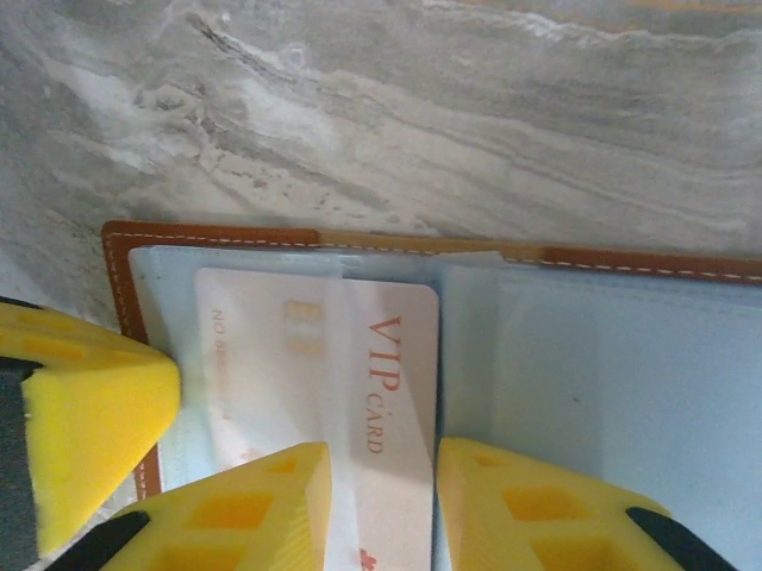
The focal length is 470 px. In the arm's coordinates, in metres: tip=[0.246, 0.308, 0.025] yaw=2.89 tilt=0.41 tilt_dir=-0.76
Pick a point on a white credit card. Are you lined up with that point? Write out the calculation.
White credit card: at (313, 359)
Spot straight below the gripper: (393, 453)
Error right in the image ≈ -0.017 m
Error up in the image ≈ 0.018 m
Image right, in the arm's axes = (cos(yaw), sin(yaw)) = (cos(2.89), sin(2.89)) = (-0.969, 0.249)
Image up, in the arm's axes = (-sin(yaw), cos(yaw)) = (-0.249, -0.969)
Move = error right × image right + error up × image up = -0.017 × (-0.969, 0.249) + 0.018 × (-0.249, -0.969) = (0.012, -0.022) m
Target = tip + move = (0.246, 0.308) + (0.012, -0.022) = (0.258, 0.286) m
Distance to move = √(0.012² + (-0.022)²) = 0.025 m
Lined up (within 0.02 m)? 0.025 ≥ 0.02, so no
